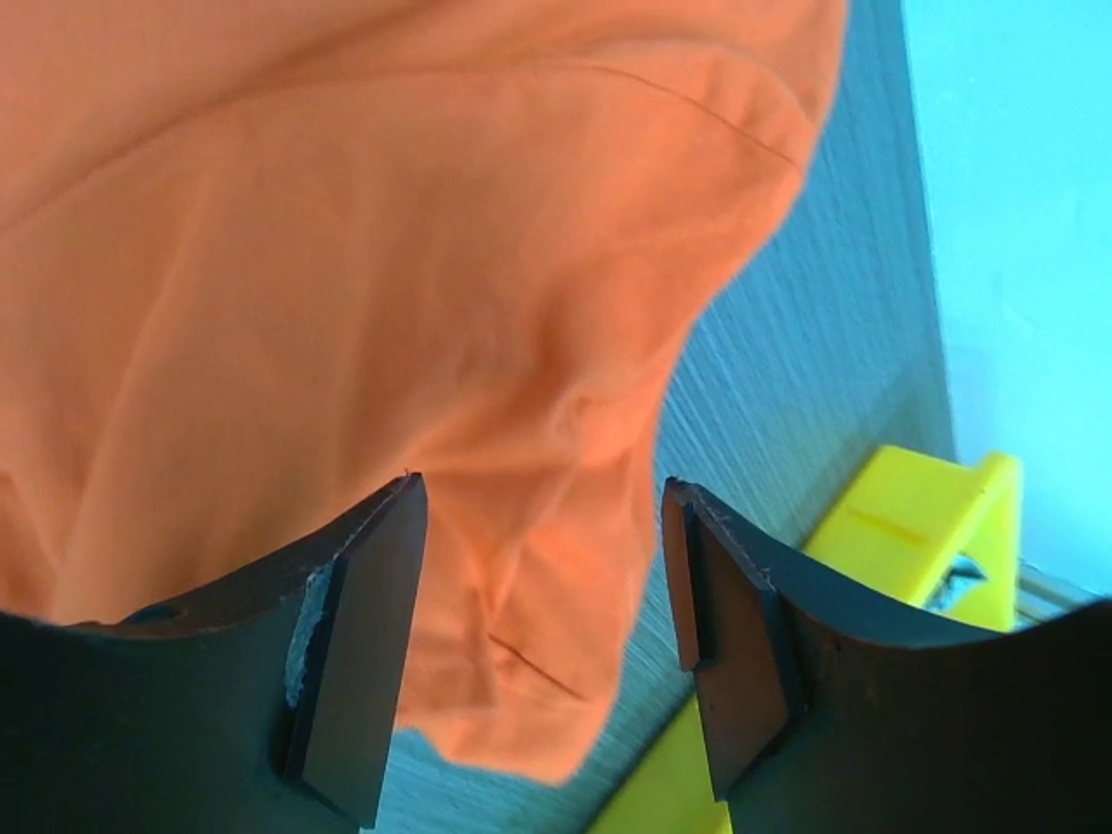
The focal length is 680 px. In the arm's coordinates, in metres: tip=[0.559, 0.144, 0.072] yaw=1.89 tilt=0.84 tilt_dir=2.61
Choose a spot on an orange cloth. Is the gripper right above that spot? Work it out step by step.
Orange cloth: pixel (435, 200)
Spot straight below the gripper: (470, 454)
Gap right in the picture ≈ -0.004 m
Gap up in the picture ≈ 0.060 m
Picture right, in the arm's axes = (cos(yaw), sin(yaw)) = (cos(1.89), sin(1.89)) = (-0.314, 0.949)
Picture up, in the arm's axes = (-sin(yaw), cos(yaw)) = (-0.949, -0.314)
Move = gap right × picture right + gap up × picture up = -0.004 × (-0.314, 0.949) + 0.060 × (-0.949, -0.314) = (-0.056, -0.023) m
New position = tip + move = (0.559, 0.144) + (-0.056, -0.023) = (0.503, 0.121) m
Distance to move = √((-0.056)² + (-0.023)²) = 0.061 m
Lined up (within 0.02 m)? 0.061 ≥ 0.02, so no
